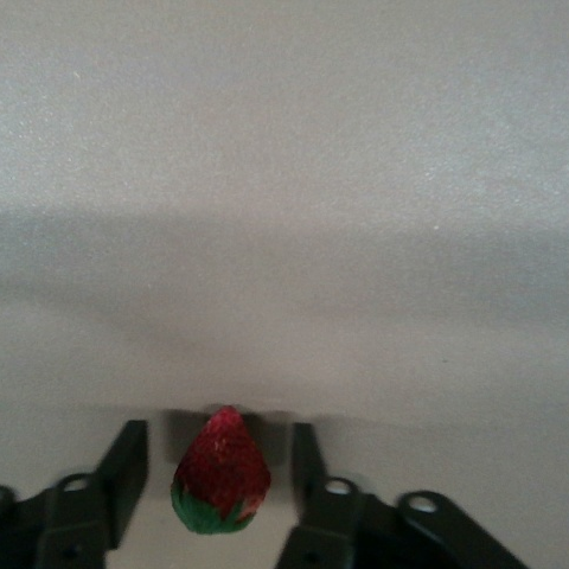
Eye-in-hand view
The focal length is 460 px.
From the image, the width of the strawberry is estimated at 0.03 m.
